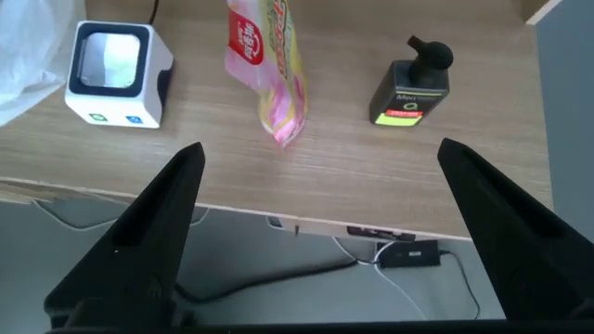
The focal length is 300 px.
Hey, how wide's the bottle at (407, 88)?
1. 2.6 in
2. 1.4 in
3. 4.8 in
1
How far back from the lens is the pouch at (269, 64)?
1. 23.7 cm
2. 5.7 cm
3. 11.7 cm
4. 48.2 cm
1
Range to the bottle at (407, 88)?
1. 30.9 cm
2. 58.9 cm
1
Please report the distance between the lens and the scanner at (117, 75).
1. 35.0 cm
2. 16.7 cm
1
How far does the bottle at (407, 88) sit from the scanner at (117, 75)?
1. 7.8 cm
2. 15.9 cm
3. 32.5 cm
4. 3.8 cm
3
